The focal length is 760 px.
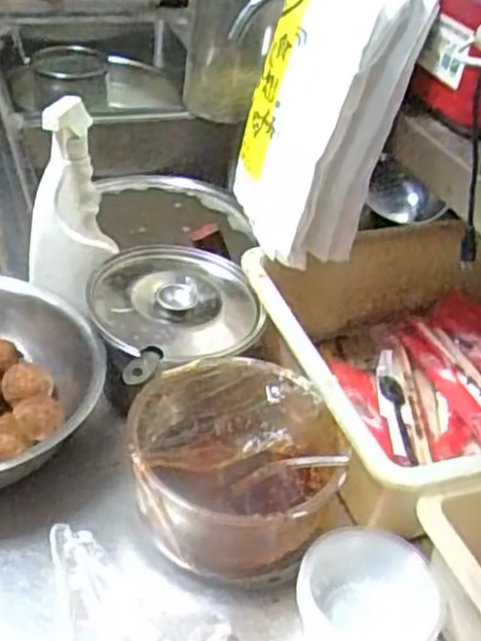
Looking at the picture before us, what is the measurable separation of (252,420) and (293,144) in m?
0.265

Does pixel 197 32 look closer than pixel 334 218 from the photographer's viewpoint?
No

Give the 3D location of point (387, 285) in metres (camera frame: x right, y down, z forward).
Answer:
(0.167, -0.040, 0.873)

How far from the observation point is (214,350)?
69.4 centimetres

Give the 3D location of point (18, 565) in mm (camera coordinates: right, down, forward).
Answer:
(-179, 197, 601)

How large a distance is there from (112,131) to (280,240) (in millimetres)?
684

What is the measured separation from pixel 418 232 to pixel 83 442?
1.398 feet

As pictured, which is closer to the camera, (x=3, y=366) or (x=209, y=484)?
(x=209, y=484)

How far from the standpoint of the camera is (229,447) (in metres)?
0.649

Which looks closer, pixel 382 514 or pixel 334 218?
pixel 382 514

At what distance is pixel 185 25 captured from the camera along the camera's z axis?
1.864 m

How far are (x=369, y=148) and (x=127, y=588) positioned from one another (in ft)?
1.376

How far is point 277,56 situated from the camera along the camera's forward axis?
67.3 centimetres

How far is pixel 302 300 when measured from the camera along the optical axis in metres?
0.849

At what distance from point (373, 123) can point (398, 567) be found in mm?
359

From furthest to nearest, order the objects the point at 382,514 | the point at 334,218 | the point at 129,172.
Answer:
1. the point at 129,172
2. the point at 334,218
3. the point at 382,514

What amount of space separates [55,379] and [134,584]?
0.243 metres

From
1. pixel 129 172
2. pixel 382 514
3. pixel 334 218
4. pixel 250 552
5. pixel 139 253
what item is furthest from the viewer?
pixel 129 172

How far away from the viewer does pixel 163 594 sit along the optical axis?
589 mm

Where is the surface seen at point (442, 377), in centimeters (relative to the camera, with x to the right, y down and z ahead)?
(21.3, 6.1, 81.3)

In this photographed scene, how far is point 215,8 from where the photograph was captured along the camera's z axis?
4.348 ft

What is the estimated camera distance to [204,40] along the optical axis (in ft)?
4.675

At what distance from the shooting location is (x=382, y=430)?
0.757 meters
